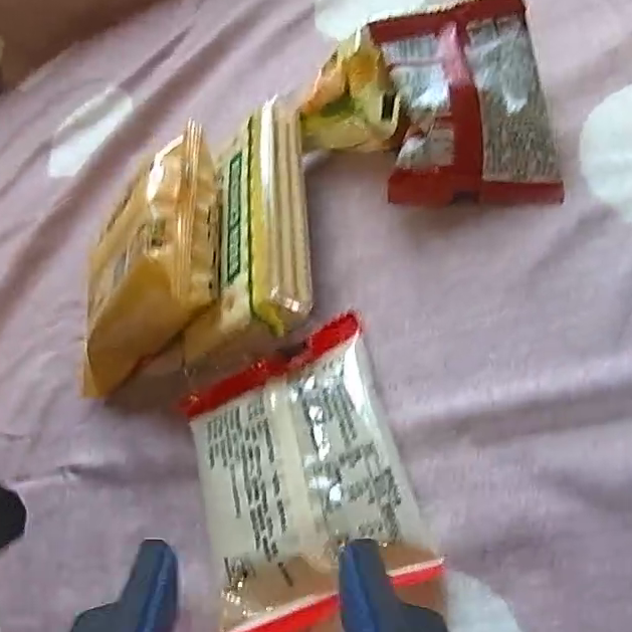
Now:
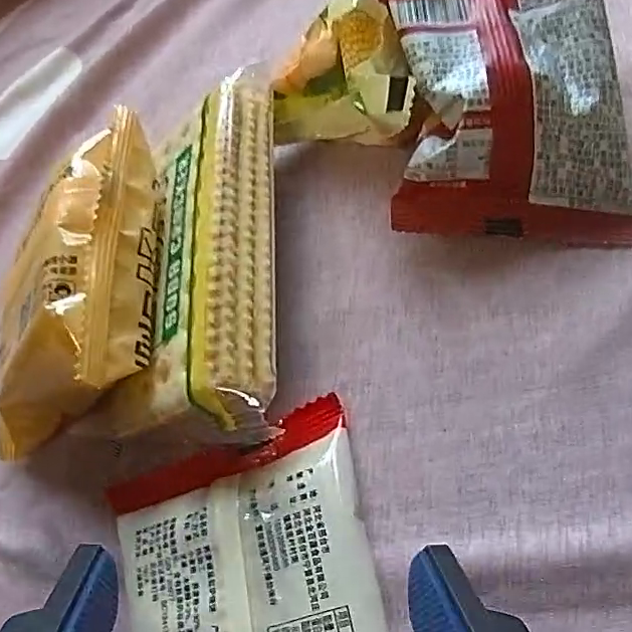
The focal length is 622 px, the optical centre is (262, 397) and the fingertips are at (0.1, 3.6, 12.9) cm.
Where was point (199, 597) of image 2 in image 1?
[260, 454]
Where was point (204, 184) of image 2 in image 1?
[254, 175]
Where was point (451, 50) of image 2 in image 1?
[424, 78]
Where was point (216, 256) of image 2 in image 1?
[267, 220]
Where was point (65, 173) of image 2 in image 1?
[148, 169]
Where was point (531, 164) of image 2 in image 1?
[482, 152]
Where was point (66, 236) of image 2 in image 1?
[155, 209]
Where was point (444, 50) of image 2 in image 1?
[420, 78]
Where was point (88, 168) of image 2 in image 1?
[167, 164]
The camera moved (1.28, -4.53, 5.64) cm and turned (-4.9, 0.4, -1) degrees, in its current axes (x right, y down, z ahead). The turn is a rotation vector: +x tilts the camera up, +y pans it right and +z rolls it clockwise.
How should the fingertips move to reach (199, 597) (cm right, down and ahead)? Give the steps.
In image 1: (260, 454)
Lens distortion: small
With the camera's turn undone = (260, 454) rotated by (4.9, -0.4, 1) degrees = (255, 401)
Shift in y = 401 - 597 = -196 px
Pixels from centre = 401 - 397 = 4 px
Depth = (focal length · move down - pixels from centre · move ahead) / shift = (622 · (-4.53) - 4 · 5.64) / (-196) = (-2817.66 - 22.56) / (-196) = -2840.22 / (-196) = 14.5 cm
Right of the camera ≈ -1.5 cm
Down from the camera ≈ 4.9 cm
From the fingertips = (right, down, depth) - fingertips = (-1.5, 4.9, 14.5) - (0.1, 3.6, 12.9) = (-1.6, 1.3, 1.6) cm
Would closing now pinch that exact spot? maybe
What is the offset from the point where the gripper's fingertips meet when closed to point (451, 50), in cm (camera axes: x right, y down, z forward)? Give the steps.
In image 1: (424, 78)
Lens distortion: too large to triangulate
Depth by eye ≈ 13.1 cm
Right of the camera ≈ 4.7 cm
Down from the camera ≈ -8.6 cm
From the fingertips = (right, down, depth) - fingertips = (4.7, -8.6, 13.1) - (0.1, 3.6, 12.9) = (4.6, -12.2, 0.2) cm
Would closing now pinch that exact spot? no
